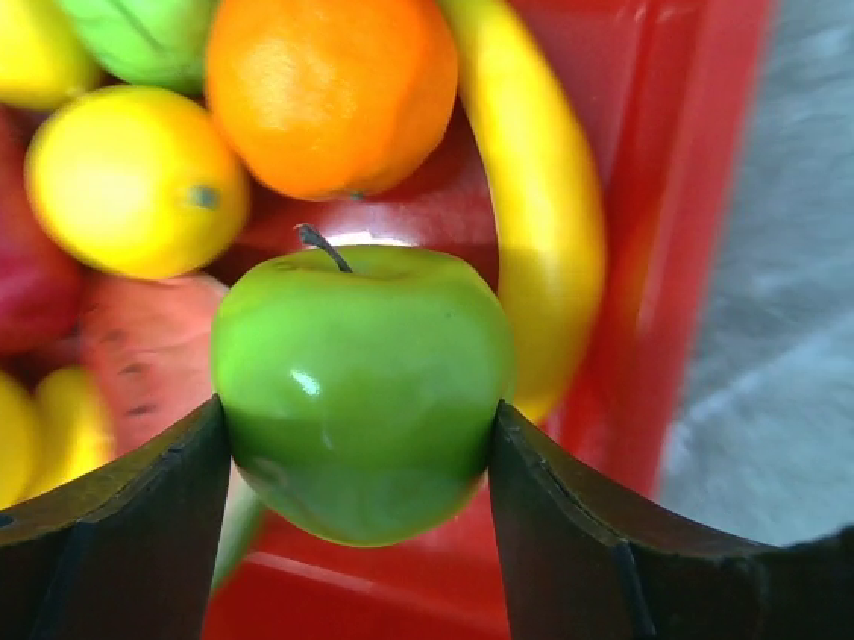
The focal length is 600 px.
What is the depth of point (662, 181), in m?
0.149
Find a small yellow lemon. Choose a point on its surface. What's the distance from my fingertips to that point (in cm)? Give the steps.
Where the fingertips would meet: at (359, 417), depth ~ 14.9 cm
Small yellow lemon: at (137, 185), depth ~ 18.6 cm
Forward = object depth - fingertip depth = 18.6 - 14.9 = 3.7 cm
Right of the fingertips ~ -7.1 cm
Down from the fingertips ~ -6.8 cm
Distance = sqrt(forward**2 + right**2 + down**2) = sqrt(3.7**2 + (-7.1)**2 + (-6.8)**2) = 10.5 cm
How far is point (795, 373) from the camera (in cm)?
20.9
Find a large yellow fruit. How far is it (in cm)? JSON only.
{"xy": [2, 38], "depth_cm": 20.1}
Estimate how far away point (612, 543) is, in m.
0.066
